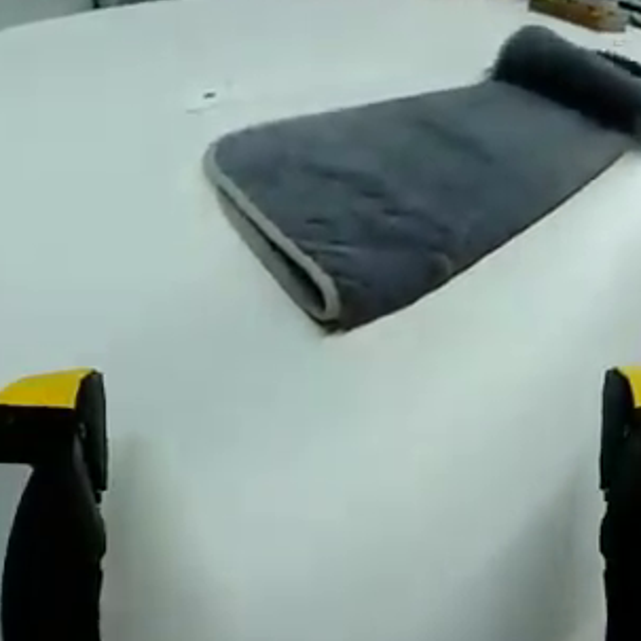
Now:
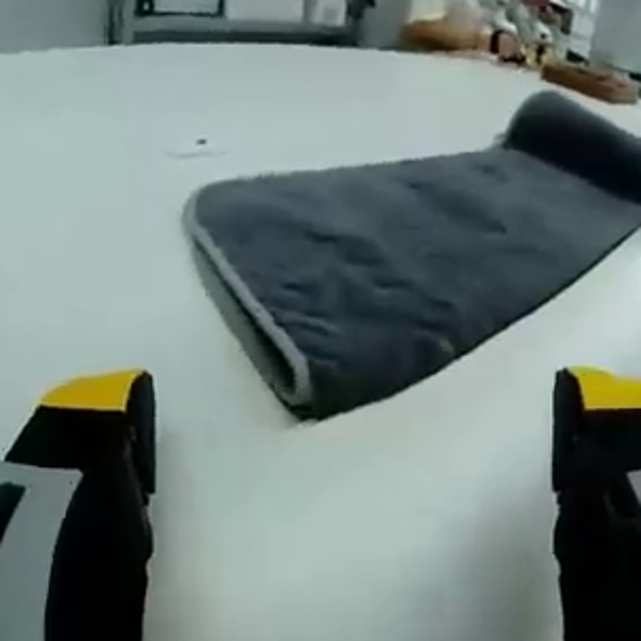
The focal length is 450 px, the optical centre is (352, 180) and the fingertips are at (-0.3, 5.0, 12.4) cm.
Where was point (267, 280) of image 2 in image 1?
[291, 217]
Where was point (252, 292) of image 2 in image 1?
[279, 228]
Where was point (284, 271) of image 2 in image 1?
[305, 208]
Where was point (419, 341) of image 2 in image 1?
[428, 262]
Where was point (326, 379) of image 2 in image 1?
[351, 297]
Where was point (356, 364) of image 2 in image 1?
[375, 283]
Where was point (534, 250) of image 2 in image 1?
[524, 177]
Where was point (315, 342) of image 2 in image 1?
[339, 266]
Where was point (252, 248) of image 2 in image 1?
[274, 189]
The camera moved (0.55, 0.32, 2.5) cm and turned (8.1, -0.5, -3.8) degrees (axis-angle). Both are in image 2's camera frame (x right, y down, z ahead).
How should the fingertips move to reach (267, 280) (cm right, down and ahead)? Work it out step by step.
Same point in image 1: (291, 217)
Lens distortion: too large to triangulate
Depth ≈ 18.9 cm
Right of the camera ≈ -3.7 cm
Down from the camera ≈ 4.3 cm
From the fingertips = (right, down, depth) − fingertips = (-3.7, 4.3, 18.9) − (-0.3, 5.0, 12.4) = (-3.4, -0.7, 6.5) cm
Between the fingers? no
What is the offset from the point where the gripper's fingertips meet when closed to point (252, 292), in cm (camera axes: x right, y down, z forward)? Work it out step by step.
Same point in image 1: (279, 228)
Lens distortion: too large to triangulate
Depth ≈ 17.9 cm
Right of the camera ≈ -4.1 cm
Down from the camera ≈ 4.7 cm
From the fingertips = (right, down, depth) − fingertips = (-4.1, 4.7, 17.9) − (-0.3, 5.0, 12.4) = (-3.8, -0.3, 5.5) cm
Between the fingers? no
